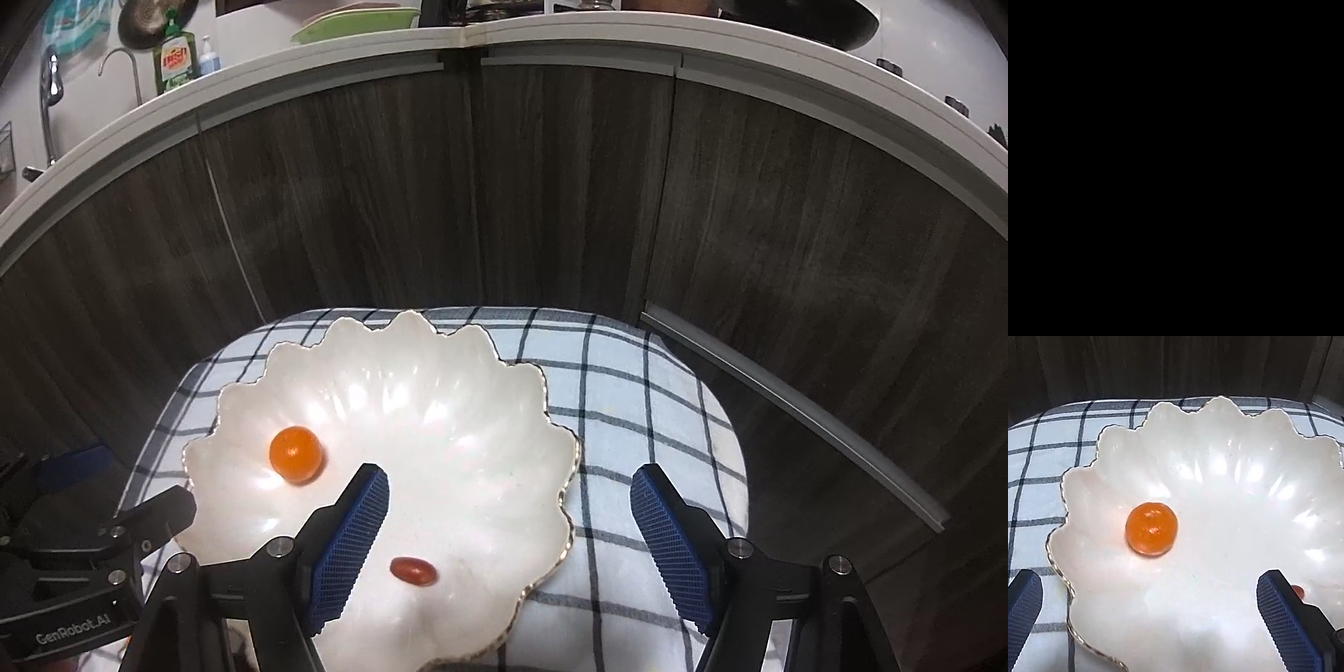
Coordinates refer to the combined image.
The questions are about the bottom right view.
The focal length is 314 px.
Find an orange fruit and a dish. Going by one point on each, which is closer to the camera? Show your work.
Orange fruit: pixel (1152, 529), depth ≈ 25.2 cm
Dish: pixel (1225, 469), depth ≈ 31.9 cm
Compare the depths: 25.2 < 31.9
Closer to the camera: orange fruit
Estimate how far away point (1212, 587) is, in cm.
25.1
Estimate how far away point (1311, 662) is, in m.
0.064
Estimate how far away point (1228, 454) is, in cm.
31.6
